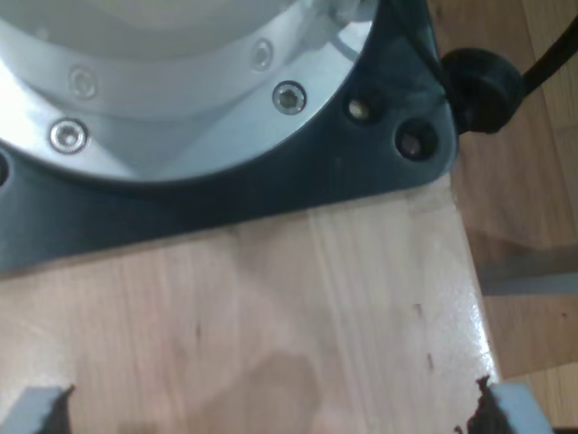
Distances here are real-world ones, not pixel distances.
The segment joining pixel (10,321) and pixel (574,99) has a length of 111.6 cm.
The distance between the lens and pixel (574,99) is 113.3 cm.
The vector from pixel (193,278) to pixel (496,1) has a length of 110.3 cm.
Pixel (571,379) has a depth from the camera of 102.7 cm.
